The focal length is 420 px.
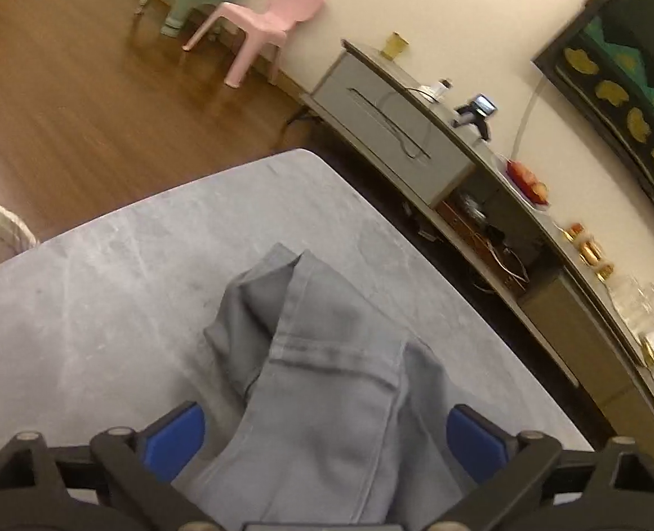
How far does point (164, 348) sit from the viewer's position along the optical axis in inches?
8.45

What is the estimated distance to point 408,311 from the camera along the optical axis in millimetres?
385

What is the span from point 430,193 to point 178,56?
44.48 inches

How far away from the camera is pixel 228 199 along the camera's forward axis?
33.3cm

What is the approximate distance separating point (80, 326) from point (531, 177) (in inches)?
61.76

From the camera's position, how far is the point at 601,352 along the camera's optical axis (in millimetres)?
1269

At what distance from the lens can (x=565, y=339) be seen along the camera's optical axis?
4.345ft

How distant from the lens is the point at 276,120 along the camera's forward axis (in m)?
1.552

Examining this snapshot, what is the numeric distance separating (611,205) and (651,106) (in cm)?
44.4

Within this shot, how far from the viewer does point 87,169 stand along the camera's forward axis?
86.3 cm

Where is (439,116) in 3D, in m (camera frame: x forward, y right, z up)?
(1.290, 0.365, 0.494)

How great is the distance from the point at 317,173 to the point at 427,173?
988mm

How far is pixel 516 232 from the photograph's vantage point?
4.945ft

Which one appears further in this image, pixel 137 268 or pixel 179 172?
pixel 179 172

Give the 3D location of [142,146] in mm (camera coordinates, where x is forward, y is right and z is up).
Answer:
(1027, -489, 330)

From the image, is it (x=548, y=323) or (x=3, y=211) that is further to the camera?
(x=548, y=323)

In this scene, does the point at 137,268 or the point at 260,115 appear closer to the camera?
the point at 137,268

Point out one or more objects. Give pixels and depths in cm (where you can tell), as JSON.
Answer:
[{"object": "grey trousers", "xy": [323, 380]}, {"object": "grey marble table", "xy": [40, 297], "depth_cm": 18.4}]
